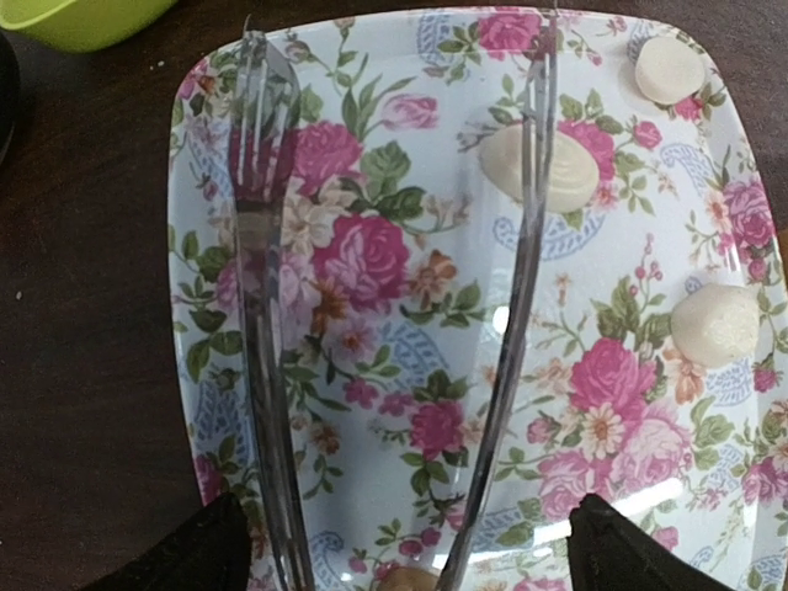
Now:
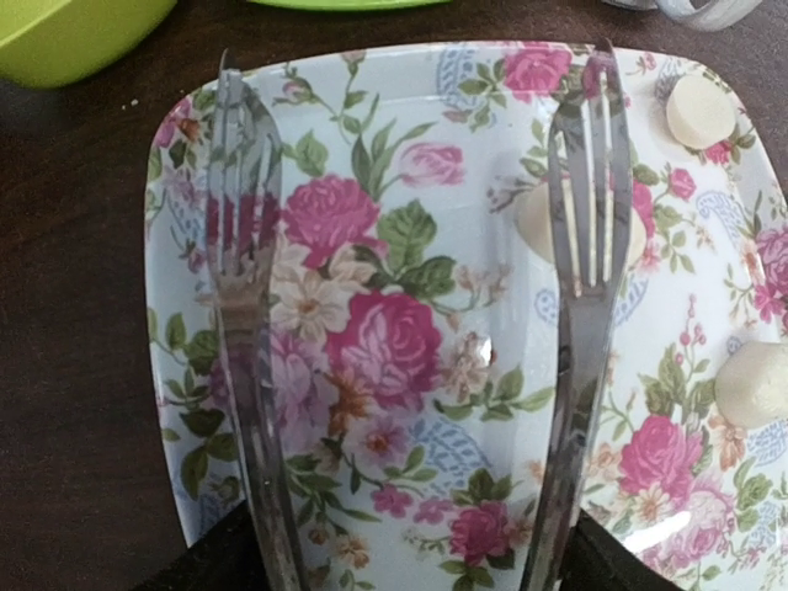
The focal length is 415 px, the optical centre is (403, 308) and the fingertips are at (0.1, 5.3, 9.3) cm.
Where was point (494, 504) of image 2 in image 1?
[450, 402]
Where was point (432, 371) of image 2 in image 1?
[400, 281]
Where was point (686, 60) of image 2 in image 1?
[658, 23]
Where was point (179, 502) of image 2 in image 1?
[182, 385]
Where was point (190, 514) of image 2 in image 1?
[190, 395]
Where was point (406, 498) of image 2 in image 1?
[373, 391]
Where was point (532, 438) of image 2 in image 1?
[486, 346]
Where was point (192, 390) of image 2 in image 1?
[201, 293]
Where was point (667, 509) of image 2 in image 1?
[619, 430]
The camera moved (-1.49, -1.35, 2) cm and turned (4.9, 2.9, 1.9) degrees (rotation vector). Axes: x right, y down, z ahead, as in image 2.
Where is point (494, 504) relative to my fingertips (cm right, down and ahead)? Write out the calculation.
In image 1: (450, 402)
Lens distortion: too large to triangulate
Depth by eye ≈ 9.9 cm
Right of the camera ≈ 2.4 cm
Down from the camera ≈ 5.2 cm
From the fingertips = (right, down, depth) - fingertips = (2.4, 5.2, 9.9) - (0.1, 5.3, 9.3) = (2.3, -0.1, 0.6) cm
Between the fingers? maybe
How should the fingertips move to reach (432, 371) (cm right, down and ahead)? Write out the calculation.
In image 1: (400, 281)
Lens distortion: small
With the camera's turn undone = (400, 281) rotated by (-4.9, -2.9, -1.9) degrees = (379, 317)
Shift in y = 317 - 371 = -54 px
Pixels from centre = 317 - 308 = 9 px
Depth = (focal length * move down - pixels from centre * move ahead) / shift = (415 * (-1.35) - 9 * 2) / (-54) = (-560.25 - 18) / (-54) = -578.25 / (-54) = 10.7 cm
Right of the camera = (x - centre x) * depth / focal length = (432 - 403) * 10.7 / 415 = 0.7 cm
Down from the camera = (y - centre y) * depth / focal length = (371 - 308) * 10.7 / 415 = 1.6 cm
From the fingertips = (right, down, depth) - fingertips = (0.7, 1.6, 10.7) - (0.1, 5.3, 9.3) = (0.6, -3.7, 1.4) cm
Between the fingers? no
